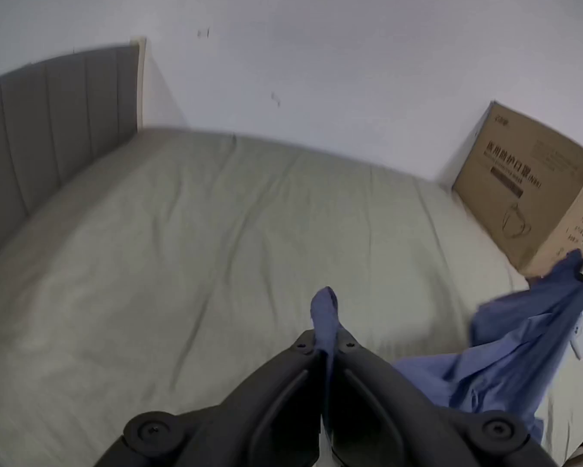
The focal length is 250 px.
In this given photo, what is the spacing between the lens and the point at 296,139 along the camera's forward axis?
958mm

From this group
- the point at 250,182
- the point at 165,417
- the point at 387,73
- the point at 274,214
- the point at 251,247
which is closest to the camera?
the point at 165,417

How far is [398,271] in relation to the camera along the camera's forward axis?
1.619 feet

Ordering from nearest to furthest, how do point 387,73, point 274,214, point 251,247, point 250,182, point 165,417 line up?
point 165,417
point 251,247
point 274,214
point 250,182
point 387,73

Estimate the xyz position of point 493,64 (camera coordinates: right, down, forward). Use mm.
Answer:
(842, -746, 637)

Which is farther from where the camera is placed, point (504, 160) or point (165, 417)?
point (504, 160)

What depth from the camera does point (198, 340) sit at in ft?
1.026

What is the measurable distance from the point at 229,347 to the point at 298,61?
2.995 ft

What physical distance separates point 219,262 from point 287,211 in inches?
8.89

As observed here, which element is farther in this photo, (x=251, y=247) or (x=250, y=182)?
(x=250, y=182)

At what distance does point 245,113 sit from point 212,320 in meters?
0.822

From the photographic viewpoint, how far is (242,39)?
0.714 meters

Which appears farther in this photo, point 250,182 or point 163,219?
point 250,182

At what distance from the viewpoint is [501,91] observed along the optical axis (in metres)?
0.705

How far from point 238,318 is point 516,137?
1119 mm

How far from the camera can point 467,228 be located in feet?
2.411

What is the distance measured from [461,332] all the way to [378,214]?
38.9 cm

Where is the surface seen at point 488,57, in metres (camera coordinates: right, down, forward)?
(0.807, -0.764, 0.625)

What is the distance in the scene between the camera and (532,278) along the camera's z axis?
57.8 cm

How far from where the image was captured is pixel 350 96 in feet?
2.751

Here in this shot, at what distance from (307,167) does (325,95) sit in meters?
0.312

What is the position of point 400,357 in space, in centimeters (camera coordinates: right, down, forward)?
(16.7, 20.0, 33.3)

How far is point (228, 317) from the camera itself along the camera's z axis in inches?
13.83
